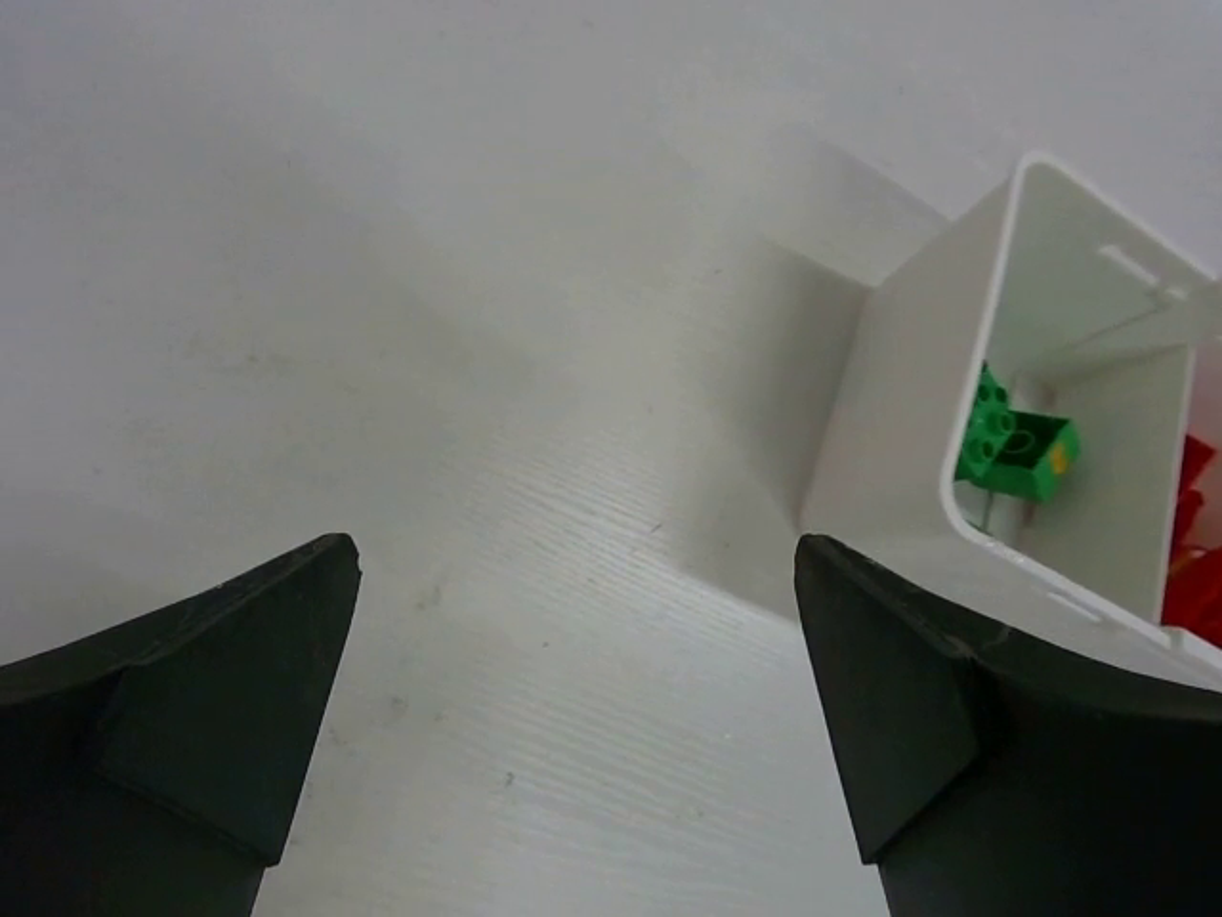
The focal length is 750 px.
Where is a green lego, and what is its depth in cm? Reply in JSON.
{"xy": [1041, 449], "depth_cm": 29.9}
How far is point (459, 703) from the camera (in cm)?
24.1
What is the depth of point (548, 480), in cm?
26.5
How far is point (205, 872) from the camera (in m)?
0.10
